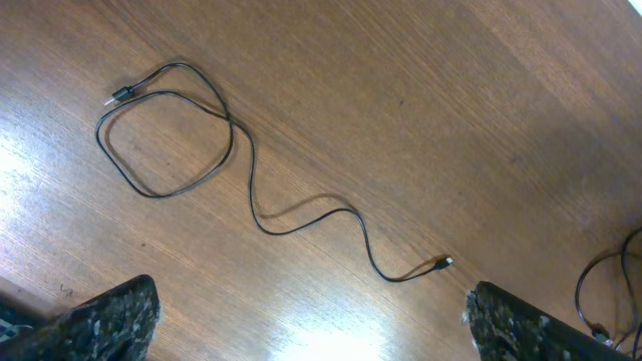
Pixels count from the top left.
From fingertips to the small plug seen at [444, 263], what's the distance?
The gap is 15 inches.

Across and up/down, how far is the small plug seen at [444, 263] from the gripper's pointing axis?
Go 6 inches to the right and 8 inches down.

